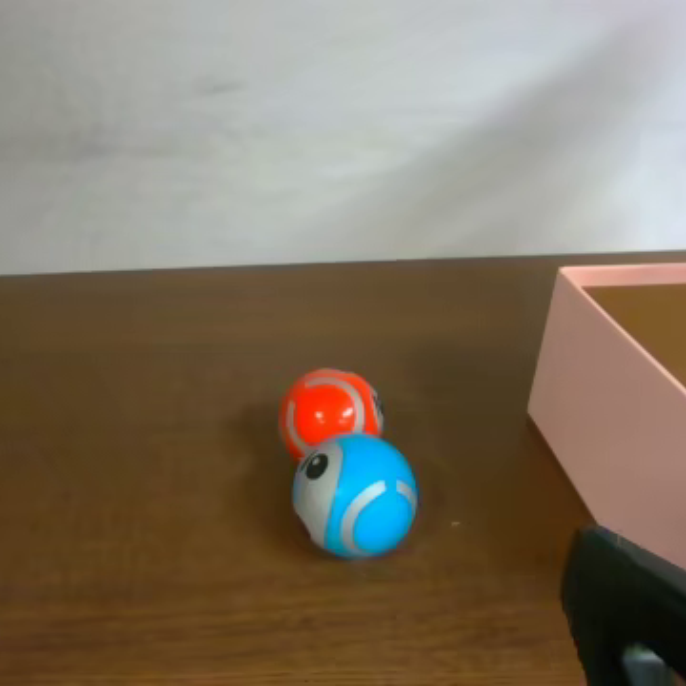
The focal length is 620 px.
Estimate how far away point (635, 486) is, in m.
0.28
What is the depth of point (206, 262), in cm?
62.7
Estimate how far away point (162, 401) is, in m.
0.43
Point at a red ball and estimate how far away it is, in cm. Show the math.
Location: (332, 408)
Edges: (281, 423), (376, 394)
Span in the image = sqrt((376 - 281)**2 + (423 - 394)**2) = 99 px
True span ~ 5.4 cm
Depth = focal length * true span / span in the image = 620 * 5.4 / 99 = 33.8 cm
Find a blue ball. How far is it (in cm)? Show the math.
Location: (353, 488)
Edges: (294, 496), (416, 496)
Span in the image = 416 - 294 = 122 px
True span ~ 5.6 cm
Depth = focal length * true span / span in the image = 620 * 5.6 / 122 = 28.5 cm
